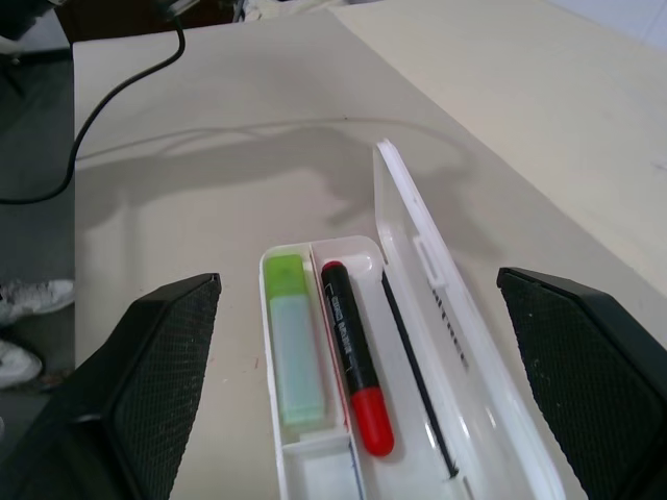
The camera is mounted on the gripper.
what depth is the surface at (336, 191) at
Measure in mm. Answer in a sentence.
The camera sees the surface at (336, 191) at a depth of 339 mm.
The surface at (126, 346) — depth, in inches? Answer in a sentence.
The range from the camera to the surface at (126, 346) is 2.6 in.
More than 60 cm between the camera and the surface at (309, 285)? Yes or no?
No.
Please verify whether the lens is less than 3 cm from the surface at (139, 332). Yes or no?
No.
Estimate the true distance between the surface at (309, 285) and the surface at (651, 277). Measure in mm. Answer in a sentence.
The real-world distance between the surface at (309, 285) and the surface at (651, 277) is approximately 245 mm.
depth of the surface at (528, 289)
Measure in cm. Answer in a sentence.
The distance between the lens and the surface at (528, 289) is 9.0 cm.
